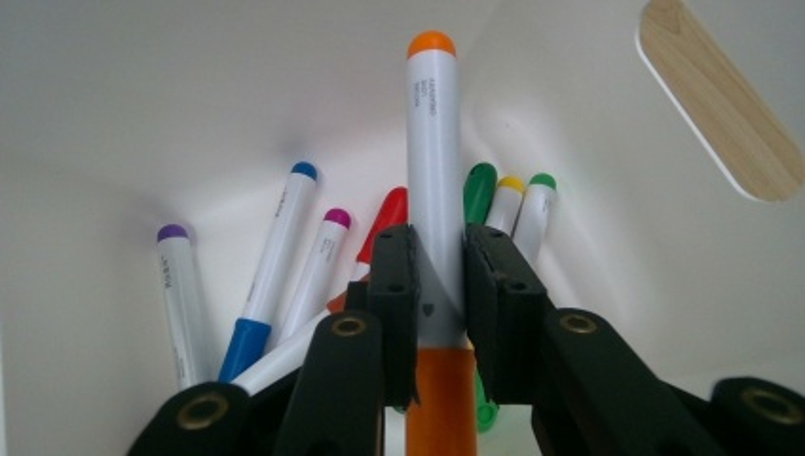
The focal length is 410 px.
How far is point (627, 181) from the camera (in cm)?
19.2
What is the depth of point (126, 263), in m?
0.202
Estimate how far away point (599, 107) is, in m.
0.191
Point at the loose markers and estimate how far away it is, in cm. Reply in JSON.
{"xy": [276, 257], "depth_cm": 20.9}
